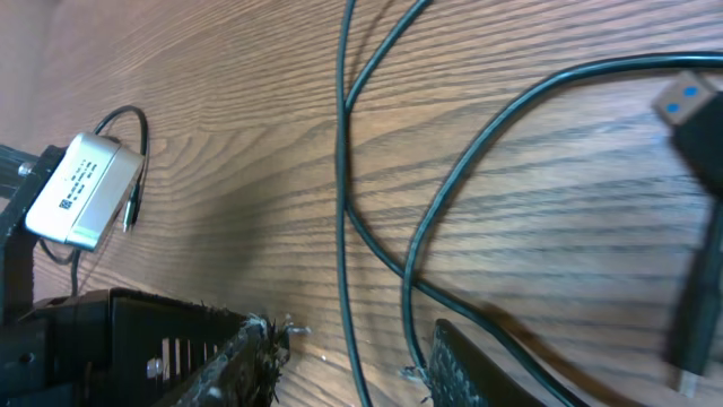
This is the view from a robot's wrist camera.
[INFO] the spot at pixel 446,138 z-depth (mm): 159
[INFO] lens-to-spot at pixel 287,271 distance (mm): 204
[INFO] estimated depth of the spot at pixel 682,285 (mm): 108
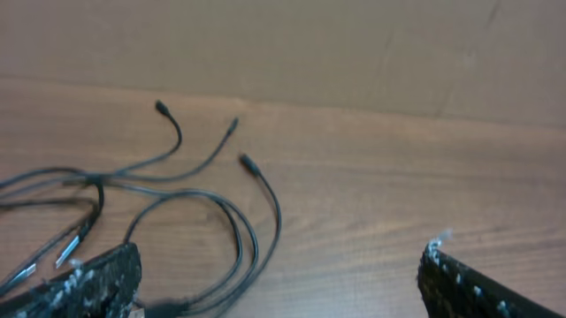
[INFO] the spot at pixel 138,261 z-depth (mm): 95
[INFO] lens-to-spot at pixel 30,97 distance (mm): 447
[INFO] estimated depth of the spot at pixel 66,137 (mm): 389
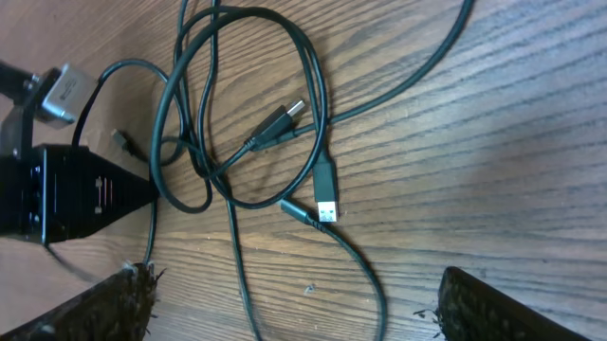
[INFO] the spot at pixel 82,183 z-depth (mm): 219
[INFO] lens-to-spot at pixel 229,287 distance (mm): 259
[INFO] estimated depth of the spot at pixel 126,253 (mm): 350
